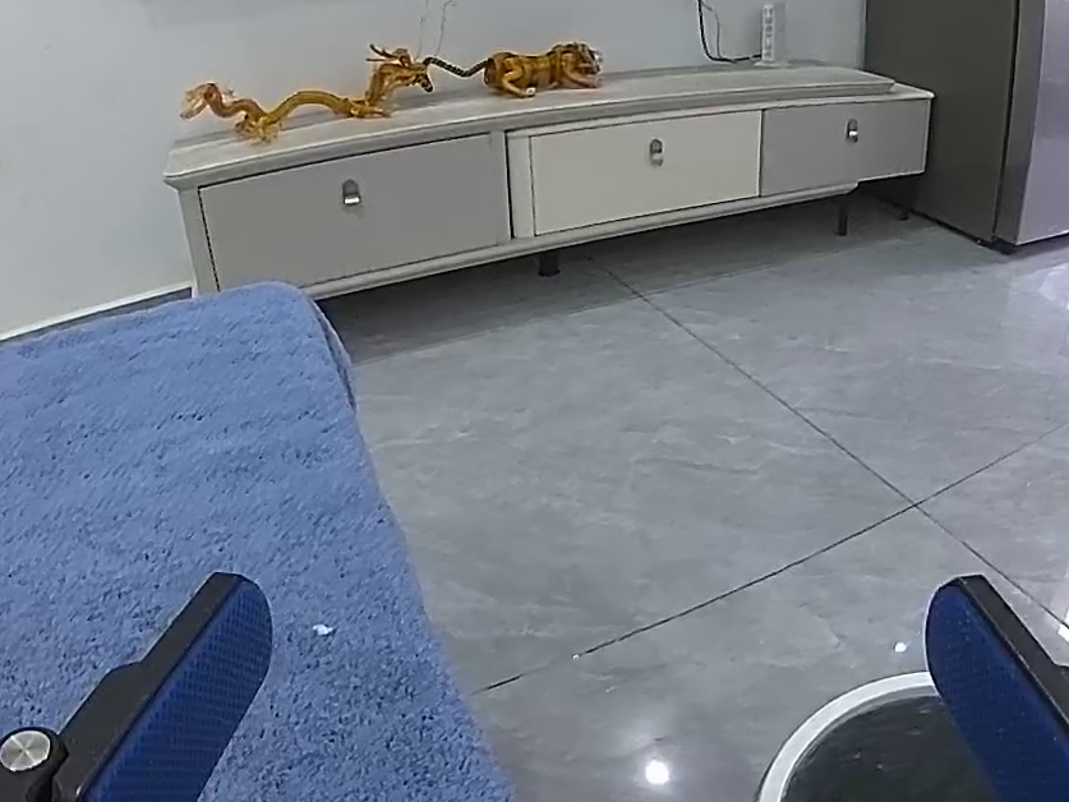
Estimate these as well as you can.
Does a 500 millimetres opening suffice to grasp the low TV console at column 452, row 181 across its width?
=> yes
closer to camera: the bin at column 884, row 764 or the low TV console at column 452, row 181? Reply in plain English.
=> The bin is nearer the lens.
